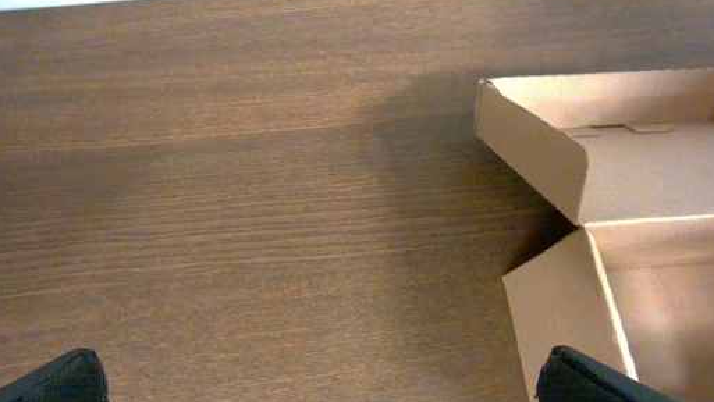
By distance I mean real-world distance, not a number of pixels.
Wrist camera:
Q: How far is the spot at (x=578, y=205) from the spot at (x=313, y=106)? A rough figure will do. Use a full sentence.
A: The spot at (x=578, y=205) and the spot at (x=313, y=106) are 21 cm apart.
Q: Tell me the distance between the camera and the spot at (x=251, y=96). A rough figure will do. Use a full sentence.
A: The depth of the spot at (x=251, y=96) is 36 cm.
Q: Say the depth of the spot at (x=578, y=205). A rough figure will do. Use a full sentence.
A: The camera is separated from the spot at (x=578, y=205) by 22 cm.
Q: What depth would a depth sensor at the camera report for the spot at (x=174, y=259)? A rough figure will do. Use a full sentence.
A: The spot at (x=174, y=259) has a depth from the camera of 30 cm.
